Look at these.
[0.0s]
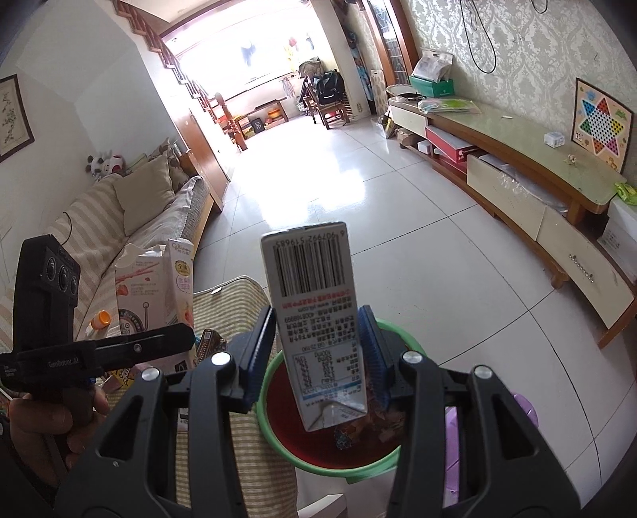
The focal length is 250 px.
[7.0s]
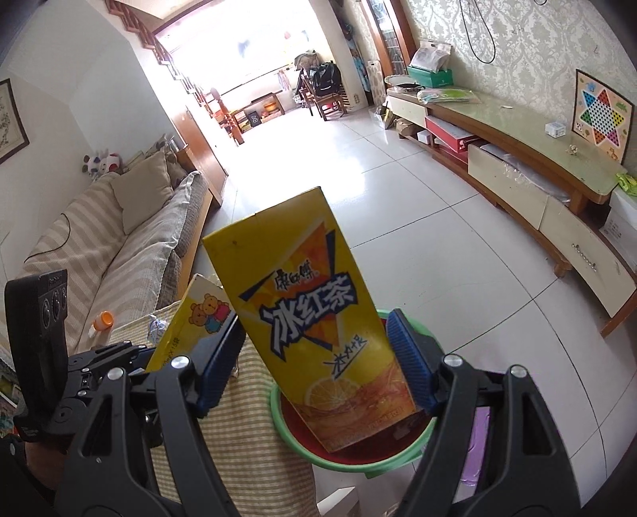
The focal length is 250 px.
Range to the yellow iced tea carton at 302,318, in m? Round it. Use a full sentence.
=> Looking through the camera, the yellow iced tea carton at 302,318 is about 0.1 m away.
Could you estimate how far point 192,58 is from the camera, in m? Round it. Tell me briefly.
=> Point 192,58 lies at roughly 2.7 m from the camera.
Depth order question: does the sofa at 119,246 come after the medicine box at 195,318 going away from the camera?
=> yes
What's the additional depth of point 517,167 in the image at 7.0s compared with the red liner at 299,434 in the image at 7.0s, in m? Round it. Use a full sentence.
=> Relative to the camera, point 517,167 in the image at 7.0s is deeper than the red liner at 299,434 in the image at 7.0s by 0.4 m.
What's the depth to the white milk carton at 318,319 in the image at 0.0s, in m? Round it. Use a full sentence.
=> The white milk carton at 318,319 in the image at 0.0s appears at a camera distance of 0.1 m.
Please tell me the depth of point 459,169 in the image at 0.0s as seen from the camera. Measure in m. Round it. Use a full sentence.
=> Looking through the camera, point 459,169 in the image at 0.0s is about 1.1 m away.
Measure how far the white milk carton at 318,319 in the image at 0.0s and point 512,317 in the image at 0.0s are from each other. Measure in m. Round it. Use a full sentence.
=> Taking depth into account, the white milk carton at 318,319 in the image at 0.0s and point 512,317 in the image at 0.0s are 0.8 m apart.
